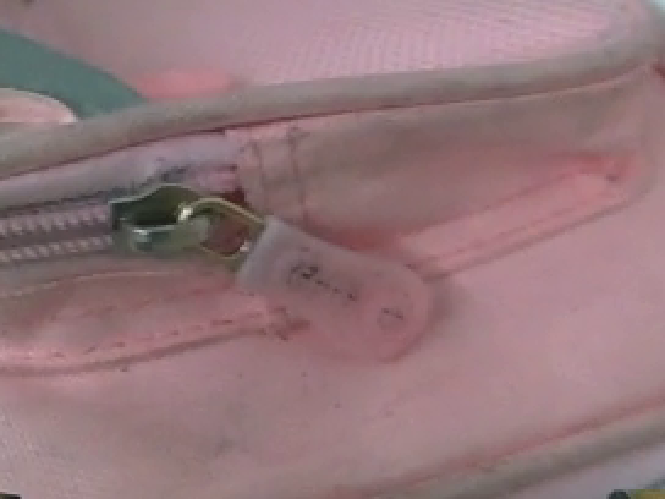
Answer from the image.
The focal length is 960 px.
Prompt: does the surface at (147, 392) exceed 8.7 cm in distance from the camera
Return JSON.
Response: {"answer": true}

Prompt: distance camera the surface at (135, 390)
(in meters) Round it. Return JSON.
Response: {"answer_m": 0.14}

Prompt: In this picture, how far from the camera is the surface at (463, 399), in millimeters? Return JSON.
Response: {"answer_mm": 145}

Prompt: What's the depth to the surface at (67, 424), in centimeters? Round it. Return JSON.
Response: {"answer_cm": 14}

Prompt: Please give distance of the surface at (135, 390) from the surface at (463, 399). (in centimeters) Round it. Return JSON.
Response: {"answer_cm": 5}

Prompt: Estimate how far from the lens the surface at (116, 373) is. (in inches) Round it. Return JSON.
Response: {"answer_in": 6}

